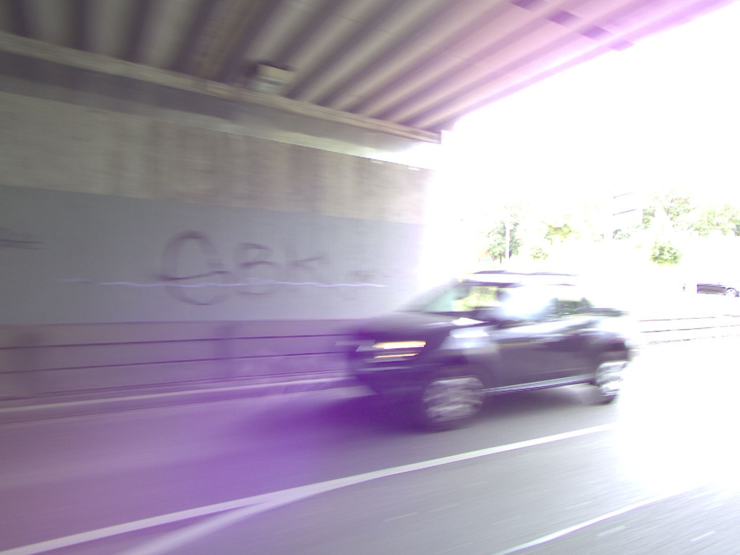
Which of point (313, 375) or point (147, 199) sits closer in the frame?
point (313, 375)

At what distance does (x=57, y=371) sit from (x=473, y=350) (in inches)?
183

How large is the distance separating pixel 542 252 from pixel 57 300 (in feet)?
199

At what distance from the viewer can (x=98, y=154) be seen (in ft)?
26.7

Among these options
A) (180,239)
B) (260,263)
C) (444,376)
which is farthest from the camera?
(260,263)

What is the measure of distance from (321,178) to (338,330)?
3.63 metres

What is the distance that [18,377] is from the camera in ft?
18.6

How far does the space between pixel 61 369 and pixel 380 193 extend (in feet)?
22.0

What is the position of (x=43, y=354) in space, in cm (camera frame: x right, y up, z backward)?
(-362, -83, -576)

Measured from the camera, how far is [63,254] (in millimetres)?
7955

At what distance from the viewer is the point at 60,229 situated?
7.88m

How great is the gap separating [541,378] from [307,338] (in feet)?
10.7

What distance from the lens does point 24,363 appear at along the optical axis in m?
5.66

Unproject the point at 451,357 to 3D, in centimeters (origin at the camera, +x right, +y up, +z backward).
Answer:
(86, -81, -523)

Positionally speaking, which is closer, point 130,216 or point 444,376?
point 444,376

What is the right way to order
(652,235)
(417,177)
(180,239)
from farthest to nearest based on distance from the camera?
(652,235), (417,177), (180,239)

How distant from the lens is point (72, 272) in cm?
798

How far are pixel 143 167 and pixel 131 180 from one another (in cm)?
30

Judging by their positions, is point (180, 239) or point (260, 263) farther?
point (260, 263)

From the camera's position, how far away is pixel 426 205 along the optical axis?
11.3 metres

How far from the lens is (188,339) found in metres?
6.50

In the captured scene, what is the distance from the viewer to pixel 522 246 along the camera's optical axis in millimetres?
74385

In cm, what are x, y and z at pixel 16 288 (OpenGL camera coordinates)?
(-517, -16, -761)
